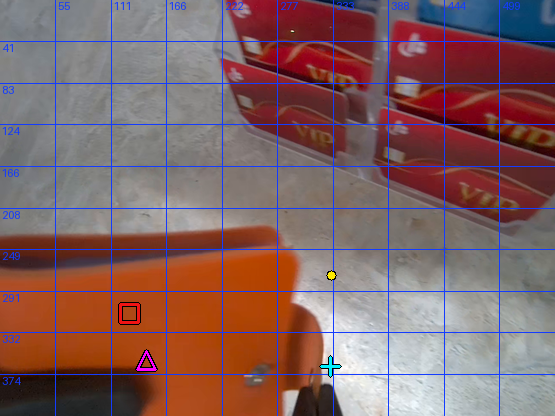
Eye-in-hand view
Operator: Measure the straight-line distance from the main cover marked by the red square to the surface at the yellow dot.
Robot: 146 mm
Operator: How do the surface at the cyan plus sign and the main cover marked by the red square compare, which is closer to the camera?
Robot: The main cover marked by the red square
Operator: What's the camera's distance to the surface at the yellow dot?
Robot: 196 mm
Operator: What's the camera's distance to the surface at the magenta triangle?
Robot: 78 mm
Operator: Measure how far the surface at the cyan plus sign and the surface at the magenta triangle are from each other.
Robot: 150 mm
